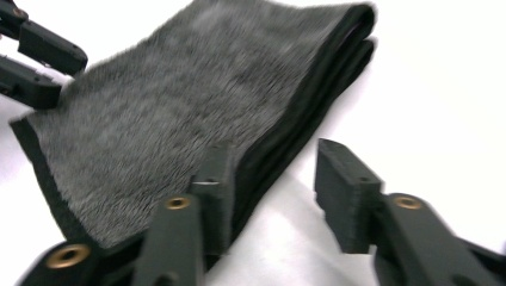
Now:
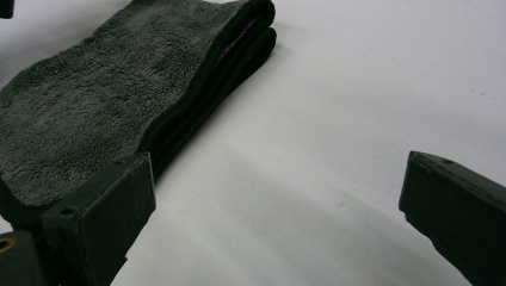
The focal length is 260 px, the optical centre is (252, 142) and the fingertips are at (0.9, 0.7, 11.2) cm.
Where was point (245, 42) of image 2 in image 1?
[346, 55]
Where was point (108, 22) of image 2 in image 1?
[168, 22]
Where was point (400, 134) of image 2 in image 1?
out of view
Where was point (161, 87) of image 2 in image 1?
[251, 102]
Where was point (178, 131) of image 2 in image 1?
[276, 158]
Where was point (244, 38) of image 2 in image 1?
[344, 49]
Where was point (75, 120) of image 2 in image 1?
[148, 138]
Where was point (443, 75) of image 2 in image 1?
out of view
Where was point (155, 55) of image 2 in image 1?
[237, 62]
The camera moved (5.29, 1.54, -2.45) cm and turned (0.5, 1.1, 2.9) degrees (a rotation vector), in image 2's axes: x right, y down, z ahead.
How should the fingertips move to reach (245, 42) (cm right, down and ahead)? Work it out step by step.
Same point in image 1: (346, 55)
Lens distortion: small
Corrected for the turn = (346, 55) rotated by (-0.5, -1.1, -2.9) degrees = (336, 54)
Shift in x = 336 - 245 = 91 px
Pixels from centre = 336 - 252 = 84 px
Depth = (focal length * move right - pixels from centre * move ahead) / shift = (260 * 5.29 - 84 * (-2.45)) / 91 = (1375.4 - (-205.8)) / 91 = 1581.2 / 91 = 17.4 cm
Right of the camera = (x - centre x) * depth / focal length = (245 - 252) * 17.4 / 260 = -0.5 cm
Down from the camera = (y - centre y) * depth / focal length = (42 - 142) * 17.4 / 260 = -6.7 cm
Offset = (right, down, depth) - fingertips = (-0.5, -6.7, 17.4) - (0.9, 0.7, 11.2) = (-1.4, -7.4, 6.2) cm
Is that point where the fingertips would close? no
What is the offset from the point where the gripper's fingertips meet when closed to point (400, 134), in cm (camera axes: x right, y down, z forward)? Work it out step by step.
Same point in image 1: out of view, so can't triangulate
Depth: about 13.9 cm
Right of the camera = (x - centre x) * depth / focal length = (400 - 252) * 13.9 / 260 = 7.9 cm
Down from the camera = (y - centre y) * depth / focal length = (134 - 142) * 13.9 / 260 = -0.4 cm
Offset = (right, down, depth) - fingertips = (7.9, -0.4, 13.9) - (0.9, 0.7, 11.2) = (7.0, -1.1, 2.7) cm
Is that point where the fingertips would close? no
